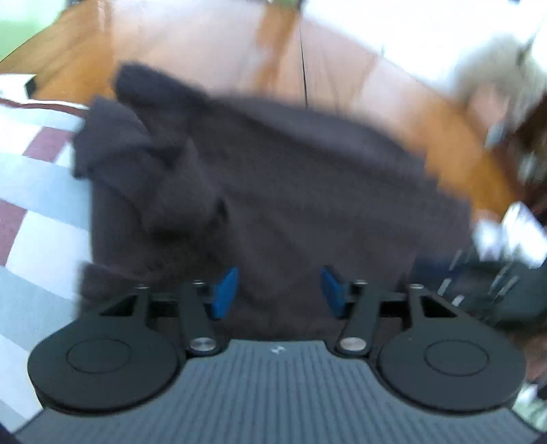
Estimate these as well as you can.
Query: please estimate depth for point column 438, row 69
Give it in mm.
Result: ~1042 millimetres
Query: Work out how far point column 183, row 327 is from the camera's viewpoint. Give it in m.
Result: ~0.068 metres
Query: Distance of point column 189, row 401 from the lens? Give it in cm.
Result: ~4.1 centimetres
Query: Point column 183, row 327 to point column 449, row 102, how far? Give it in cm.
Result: ~160.3 centimetres
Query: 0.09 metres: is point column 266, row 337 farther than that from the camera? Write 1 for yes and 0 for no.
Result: 1
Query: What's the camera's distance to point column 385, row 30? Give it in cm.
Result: ~95.4 centimetres
